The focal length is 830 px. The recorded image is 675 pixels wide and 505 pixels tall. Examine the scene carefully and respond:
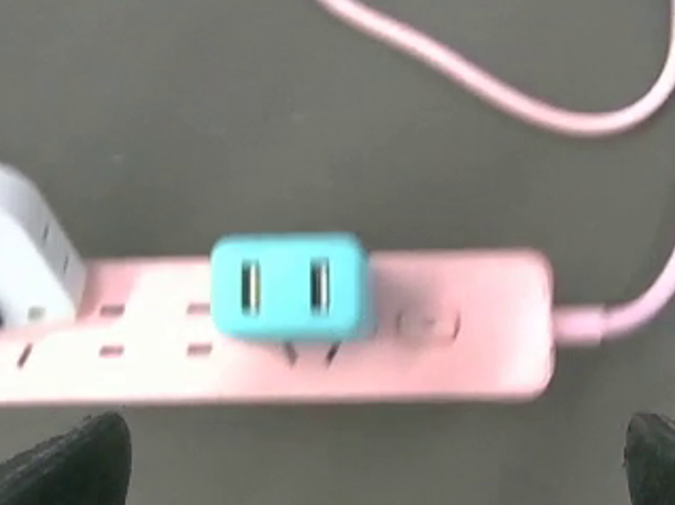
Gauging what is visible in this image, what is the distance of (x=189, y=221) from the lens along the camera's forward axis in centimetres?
35.5

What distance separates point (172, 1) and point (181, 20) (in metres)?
0.011

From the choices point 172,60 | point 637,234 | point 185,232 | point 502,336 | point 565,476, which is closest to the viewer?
point 502,336

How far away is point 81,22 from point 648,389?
295mm

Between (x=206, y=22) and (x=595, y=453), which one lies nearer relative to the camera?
(x=595, y=453)

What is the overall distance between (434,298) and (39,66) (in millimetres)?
237

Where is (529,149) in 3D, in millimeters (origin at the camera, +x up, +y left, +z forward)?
(41, -78, 336)

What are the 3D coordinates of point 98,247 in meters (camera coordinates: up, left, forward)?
(0.002, 0.100, 0.360)

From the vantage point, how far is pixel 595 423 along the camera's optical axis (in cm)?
29.8

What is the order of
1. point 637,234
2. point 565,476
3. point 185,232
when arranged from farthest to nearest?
point 185,232, point 637,234, point 565,476

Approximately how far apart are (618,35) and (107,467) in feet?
0.938

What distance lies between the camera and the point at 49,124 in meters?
0.383

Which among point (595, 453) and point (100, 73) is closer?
point (595, 453)

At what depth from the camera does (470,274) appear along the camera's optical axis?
0.832 feet

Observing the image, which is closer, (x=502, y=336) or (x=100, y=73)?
(x=502, y=336)

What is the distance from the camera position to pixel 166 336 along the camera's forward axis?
26.0 cm

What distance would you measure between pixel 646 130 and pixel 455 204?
0.082 m

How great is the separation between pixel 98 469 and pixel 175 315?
12.7cm

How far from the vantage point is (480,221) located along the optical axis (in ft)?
1.085

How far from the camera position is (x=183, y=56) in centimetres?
38.1

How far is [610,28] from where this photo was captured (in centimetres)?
34.5

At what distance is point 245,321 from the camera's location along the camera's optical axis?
21.5 centimetres

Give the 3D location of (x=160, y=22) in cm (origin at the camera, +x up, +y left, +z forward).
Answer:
(10.3, 7.9, 38.8)
